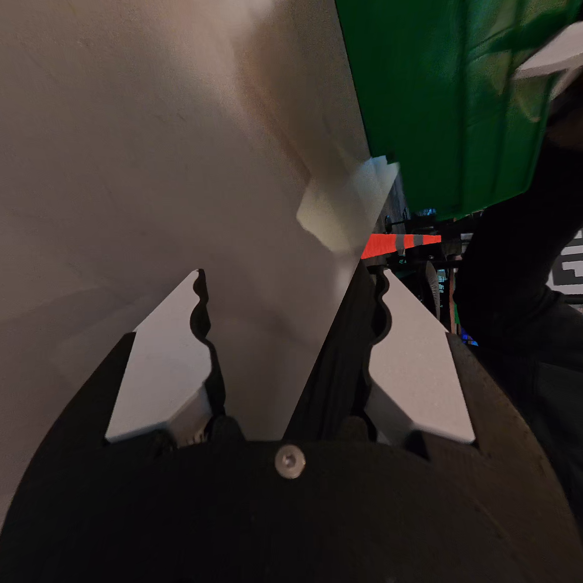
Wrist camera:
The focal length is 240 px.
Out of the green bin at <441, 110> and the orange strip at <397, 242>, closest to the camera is the green bin.
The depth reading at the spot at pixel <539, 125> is 18.0 cm.
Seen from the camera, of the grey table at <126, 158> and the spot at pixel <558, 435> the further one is the spot at pixel <558, 435>.
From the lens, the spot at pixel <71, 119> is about 11.2 cm away.
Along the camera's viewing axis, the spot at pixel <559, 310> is 37.3 cm out.
